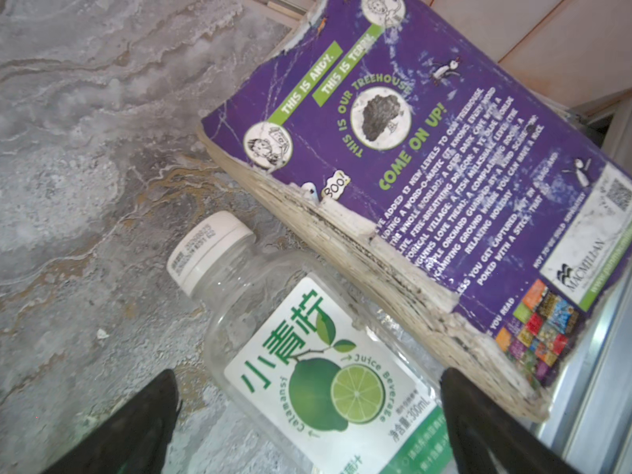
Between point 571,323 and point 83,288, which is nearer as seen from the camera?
point 571,323

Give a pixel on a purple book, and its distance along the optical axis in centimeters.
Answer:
(440, 164), 12.9 centimeters

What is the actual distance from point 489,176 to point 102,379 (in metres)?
0.234

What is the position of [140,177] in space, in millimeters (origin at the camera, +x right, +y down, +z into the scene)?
(-104, -33, 155)

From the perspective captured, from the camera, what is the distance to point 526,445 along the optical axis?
6.3cm

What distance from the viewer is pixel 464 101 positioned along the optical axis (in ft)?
0.438

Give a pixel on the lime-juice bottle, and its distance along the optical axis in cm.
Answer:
(317,361), 11.0 cm

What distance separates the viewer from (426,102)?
0.433ft

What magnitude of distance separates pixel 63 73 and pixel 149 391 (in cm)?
18.7

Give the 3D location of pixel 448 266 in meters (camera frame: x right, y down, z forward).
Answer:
(0.062, 0.013, 0.126)

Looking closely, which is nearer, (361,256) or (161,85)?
(361,256)

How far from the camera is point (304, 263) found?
0.154 metres

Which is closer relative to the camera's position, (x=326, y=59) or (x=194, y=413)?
(x=326, y=59)

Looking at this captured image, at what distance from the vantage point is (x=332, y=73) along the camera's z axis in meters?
0.129

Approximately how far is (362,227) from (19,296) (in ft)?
0.663

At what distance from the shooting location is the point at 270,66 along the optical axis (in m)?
0.127

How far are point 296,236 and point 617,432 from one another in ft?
0.687

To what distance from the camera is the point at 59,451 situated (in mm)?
151

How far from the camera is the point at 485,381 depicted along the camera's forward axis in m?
0.122
